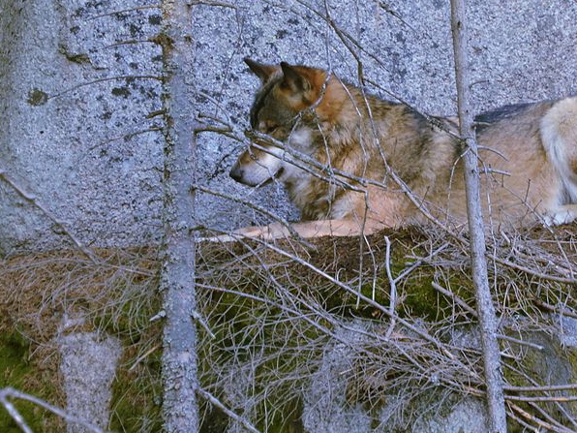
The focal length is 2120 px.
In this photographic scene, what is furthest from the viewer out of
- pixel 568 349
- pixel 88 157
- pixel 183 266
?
pixel 88 157

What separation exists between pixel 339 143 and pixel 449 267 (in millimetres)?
2879

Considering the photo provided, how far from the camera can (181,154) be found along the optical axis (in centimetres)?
791

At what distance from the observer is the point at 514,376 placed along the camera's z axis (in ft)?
29.0

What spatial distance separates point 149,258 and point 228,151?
2.17m

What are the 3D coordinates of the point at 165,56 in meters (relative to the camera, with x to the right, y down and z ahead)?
(-0.46, -0.60, 7.91)

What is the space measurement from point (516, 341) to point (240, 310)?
150 cm

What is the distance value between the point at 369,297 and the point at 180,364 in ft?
5.59

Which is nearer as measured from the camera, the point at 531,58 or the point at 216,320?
the point at 216,320

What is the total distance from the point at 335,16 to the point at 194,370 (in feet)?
16.7

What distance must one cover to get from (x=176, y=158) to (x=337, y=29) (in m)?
0.79

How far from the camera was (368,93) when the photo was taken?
41.3 feet

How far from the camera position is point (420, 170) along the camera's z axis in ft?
40.0

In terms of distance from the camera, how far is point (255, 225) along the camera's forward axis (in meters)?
11.9

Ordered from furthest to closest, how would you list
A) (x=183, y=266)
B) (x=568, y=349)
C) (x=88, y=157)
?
(x=88, y=157) > (x=568, y=349) > (x=183, y=266)

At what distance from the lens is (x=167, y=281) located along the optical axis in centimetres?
784

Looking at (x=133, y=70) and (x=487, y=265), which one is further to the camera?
(x=133, y=70)

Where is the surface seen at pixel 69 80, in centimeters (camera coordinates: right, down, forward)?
(-119, -73, 1143)

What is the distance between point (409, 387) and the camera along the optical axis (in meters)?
8.77

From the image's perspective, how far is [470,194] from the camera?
27.8 ft

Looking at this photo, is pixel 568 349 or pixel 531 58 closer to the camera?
pixel 568 349

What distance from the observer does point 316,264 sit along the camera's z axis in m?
9.82

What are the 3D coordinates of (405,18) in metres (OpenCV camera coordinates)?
(0.70, -1.18, 12.65)
